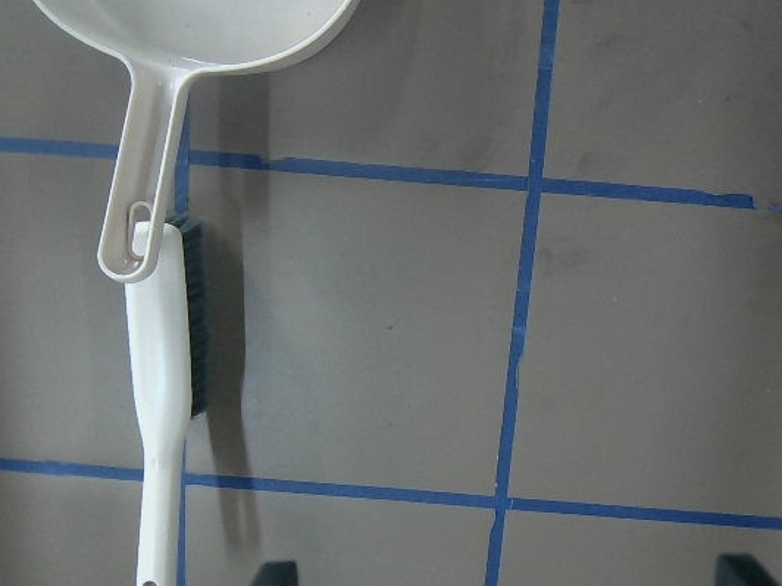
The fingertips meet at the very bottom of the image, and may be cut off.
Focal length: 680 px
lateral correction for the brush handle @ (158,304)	Left
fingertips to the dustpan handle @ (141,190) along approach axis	25 centimetres
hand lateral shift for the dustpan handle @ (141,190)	20 centimetres left
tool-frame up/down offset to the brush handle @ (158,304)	4 centimetres up
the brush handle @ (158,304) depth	44 centimetres
